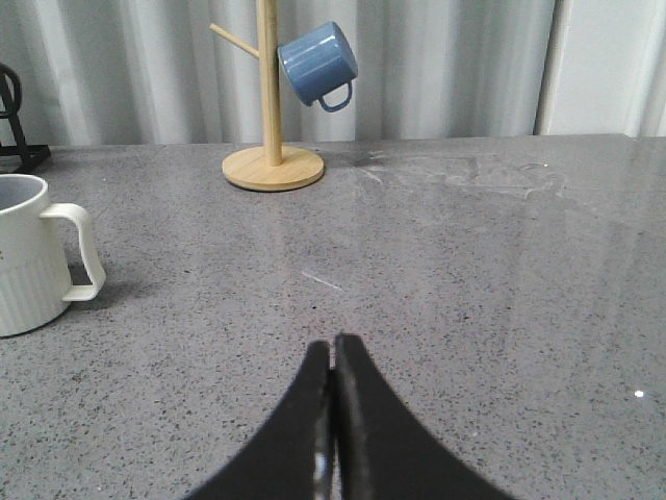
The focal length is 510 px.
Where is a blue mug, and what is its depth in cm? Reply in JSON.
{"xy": [317, 63], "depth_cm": 54.0}
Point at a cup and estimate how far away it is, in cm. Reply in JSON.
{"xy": [37, 291], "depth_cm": 36.7}
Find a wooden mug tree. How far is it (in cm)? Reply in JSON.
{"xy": [274, 166], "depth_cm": 63.3}
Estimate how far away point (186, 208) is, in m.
0.558
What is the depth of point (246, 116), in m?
0.749
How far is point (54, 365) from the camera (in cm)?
34.4
